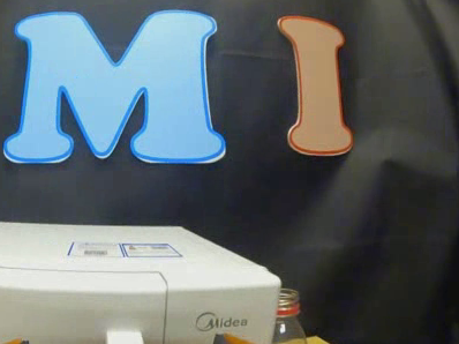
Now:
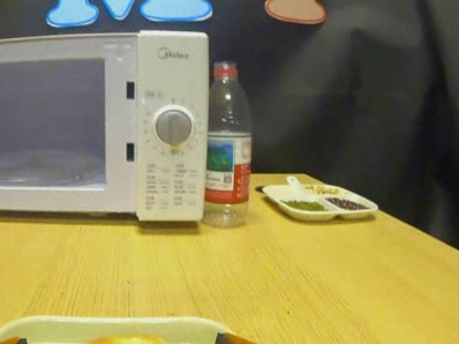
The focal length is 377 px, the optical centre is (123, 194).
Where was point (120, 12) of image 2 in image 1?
[103, 147]
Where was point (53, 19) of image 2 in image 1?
[13, 150]
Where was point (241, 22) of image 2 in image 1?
[258, 160]
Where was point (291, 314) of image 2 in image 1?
out of view
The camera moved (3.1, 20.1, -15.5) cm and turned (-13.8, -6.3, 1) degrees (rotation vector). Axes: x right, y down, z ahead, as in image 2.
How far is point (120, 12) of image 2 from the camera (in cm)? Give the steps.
Same point in image 1: (103, 147)
Lens distortion: too large to triangulate
Depth by eye: about 67.5 cm
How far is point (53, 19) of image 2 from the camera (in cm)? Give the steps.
Same point in image 1: (13, 150)
Lens distortion: too large to triangulate
Depth by eye: about 69.4 cm
